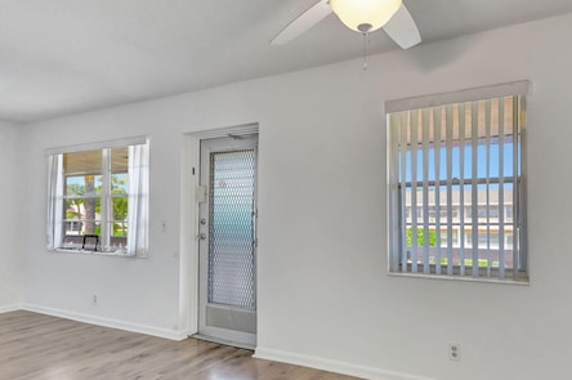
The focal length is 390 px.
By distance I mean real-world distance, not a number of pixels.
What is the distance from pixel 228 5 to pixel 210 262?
250 cm

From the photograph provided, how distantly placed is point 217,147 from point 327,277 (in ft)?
6.01

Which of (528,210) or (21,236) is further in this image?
(21,236)

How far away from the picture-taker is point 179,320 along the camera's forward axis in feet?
13.0

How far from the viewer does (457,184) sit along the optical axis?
8.30 feet

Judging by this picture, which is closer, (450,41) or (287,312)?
(450,41)

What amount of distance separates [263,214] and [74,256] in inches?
112

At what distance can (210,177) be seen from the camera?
13.6 ft

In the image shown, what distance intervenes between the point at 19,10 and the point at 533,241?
343 centimetres

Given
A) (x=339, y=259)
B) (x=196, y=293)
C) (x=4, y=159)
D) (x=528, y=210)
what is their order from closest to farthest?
1. (x=528, y=210)
2. (x=339, y=259)
3. (x=196, y=293)
4. (x=4, y=159)

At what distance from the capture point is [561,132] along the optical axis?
2237 mm

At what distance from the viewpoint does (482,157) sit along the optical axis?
2.46m

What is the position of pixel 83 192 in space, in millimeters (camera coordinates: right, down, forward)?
(-2429, 54, 5044)

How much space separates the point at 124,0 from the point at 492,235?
2.64m

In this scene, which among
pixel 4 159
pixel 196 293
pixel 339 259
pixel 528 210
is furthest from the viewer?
pixel 4 159

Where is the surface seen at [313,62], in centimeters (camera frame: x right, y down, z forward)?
(24, -100, 317)

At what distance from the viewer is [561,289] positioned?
7.09 ft

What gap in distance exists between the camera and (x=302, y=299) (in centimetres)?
318

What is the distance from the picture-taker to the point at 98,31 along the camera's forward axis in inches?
111

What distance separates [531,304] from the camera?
224 centimetres

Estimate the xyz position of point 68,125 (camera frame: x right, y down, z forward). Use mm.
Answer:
(-2594, -756, 5127)

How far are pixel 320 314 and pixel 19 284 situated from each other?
176 inches

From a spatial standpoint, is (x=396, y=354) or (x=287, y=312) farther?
(x=287, y=312)
